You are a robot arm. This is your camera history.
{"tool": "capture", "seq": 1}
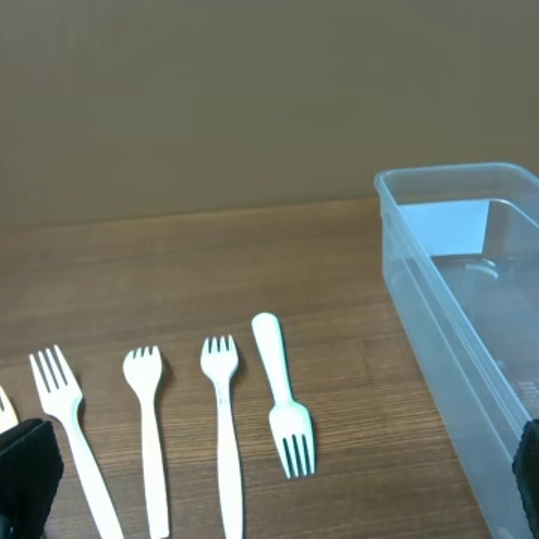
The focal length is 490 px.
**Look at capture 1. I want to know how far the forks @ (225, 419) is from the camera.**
about 12.9 inches

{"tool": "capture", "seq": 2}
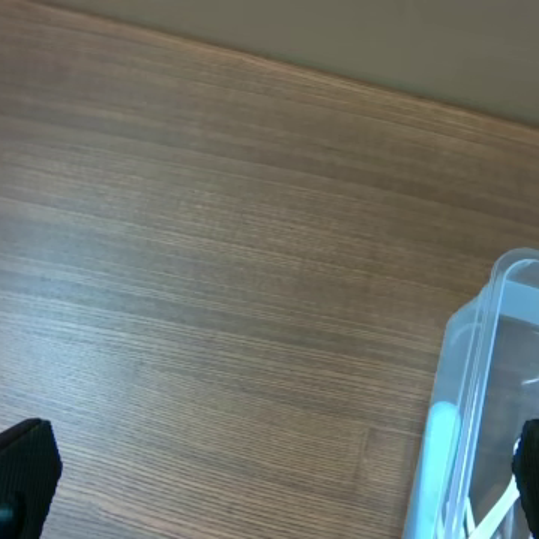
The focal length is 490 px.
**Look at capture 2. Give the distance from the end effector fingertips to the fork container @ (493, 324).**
about 8.1 inches

